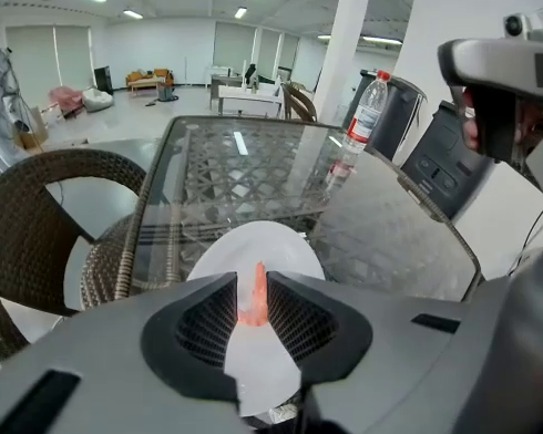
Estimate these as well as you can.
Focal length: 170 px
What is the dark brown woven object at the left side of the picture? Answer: A wicker chair
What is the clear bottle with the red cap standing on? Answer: It is standing on the glass-topped table.
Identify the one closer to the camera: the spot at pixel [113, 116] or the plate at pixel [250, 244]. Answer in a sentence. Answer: The plate at pixel [250, 244] is in front.
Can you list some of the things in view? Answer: Glass-topped table, bottle, wicker chair, white plate, pillar, ceiling lights
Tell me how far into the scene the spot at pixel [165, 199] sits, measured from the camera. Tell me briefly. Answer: About 20.4 cm from the camera.
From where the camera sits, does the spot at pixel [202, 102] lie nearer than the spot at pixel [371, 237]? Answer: no
